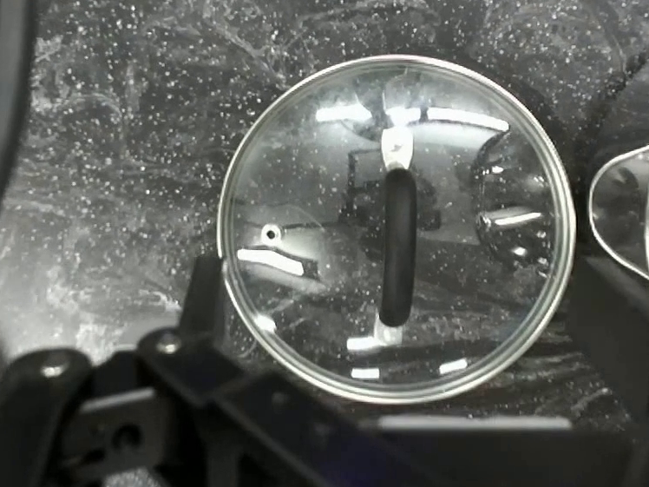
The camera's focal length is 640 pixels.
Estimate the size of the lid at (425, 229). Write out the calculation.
Physical span ≈ 17.2 cm
Edge pixels: (218, 229), (573, 229)
Span in pixels = 573 - 218 = 355 px
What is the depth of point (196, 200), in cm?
32.6
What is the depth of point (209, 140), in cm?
32.1
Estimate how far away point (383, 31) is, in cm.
30.5
